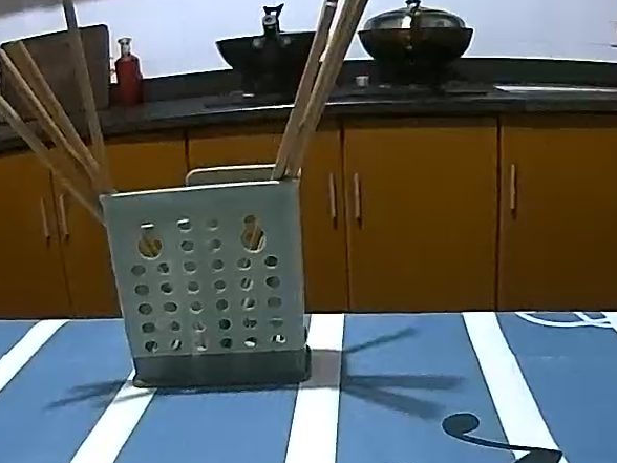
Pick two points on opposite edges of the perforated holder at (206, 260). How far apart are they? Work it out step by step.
Physical size ≈ 12.9 cm
Opposite edges: (117, 284), (302, 272)
Size in pixels = √((302 − 117)² + (284 − 272)²) = 185 px
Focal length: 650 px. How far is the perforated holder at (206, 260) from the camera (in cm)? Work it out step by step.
Distance from the camera = focal length × physical size ÷ size in pixels = 650 × 12.9 ÷ 185 = 45.3 cm
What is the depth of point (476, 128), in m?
1.477
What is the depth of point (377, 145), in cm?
151.4
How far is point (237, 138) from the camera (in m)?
1.535
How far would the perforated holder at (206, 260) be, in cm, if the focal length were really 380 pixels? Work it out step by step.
Distance from the camera = focal length × physical size ÷ size in pixels = 380 × 12.9 ÷ 185 = 26.5 cm
